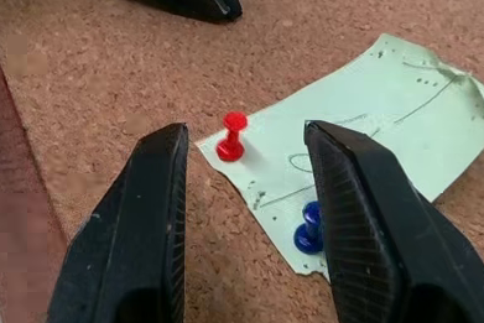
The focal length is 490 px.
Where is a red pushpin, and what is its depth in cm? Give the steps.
Location: (233, 136)
Endpoints: (227, 162), (235, 111)
Apparent size = √((235 − 227)² + (162 − 111)²) = 52 px
Actual size ≈ 1.4 cm
Depth = focal length × actual size ÷ apparent size = 490 × 1.4 ÷ 52 = 13.2 cm
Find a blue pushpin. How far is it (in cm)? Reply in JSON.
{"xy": [308, 230], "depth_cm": 11.5}
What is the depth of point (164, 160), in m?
0.083
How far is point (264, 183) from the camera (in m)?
0.127
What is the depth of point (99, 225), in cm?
6.9
